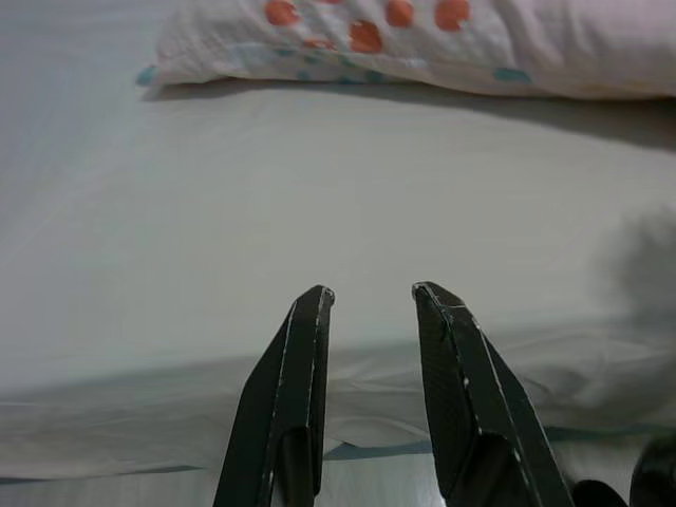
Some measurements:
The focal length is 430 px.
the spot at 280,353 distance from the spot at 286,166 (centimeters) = 32.1
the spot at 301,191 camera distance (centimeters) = 36.7
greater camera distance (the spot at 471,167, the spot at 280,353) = spot at 471,167
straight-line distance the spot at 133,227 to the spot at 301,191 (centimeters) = 15.6
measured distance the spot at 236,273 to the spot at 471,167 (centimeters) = 20.7
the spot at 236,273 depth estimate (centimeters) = 33.7
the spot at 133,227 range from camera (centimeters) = 38.5
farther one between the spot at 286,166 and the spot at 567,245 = spot at 286,166
